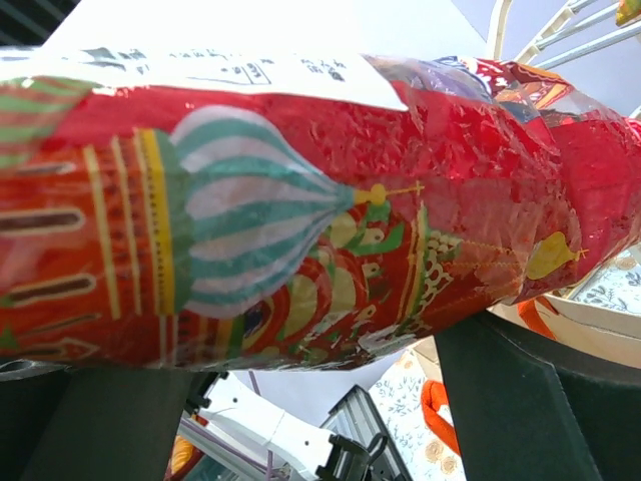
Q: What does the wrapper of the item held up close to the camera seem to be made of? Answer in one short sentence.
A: It seems to be made of shiny plastic film.
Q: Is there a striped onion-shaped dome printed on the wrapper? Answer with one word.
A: Yes
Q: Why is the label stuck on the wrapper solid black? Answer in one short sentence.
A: The label is actually white, with dark printing on it.
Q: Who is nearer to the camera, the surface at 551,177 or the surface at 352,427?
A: The surface at 551,177.
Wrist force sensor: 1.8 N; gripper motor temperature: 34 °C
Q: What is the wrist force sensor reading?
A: 1.8 N
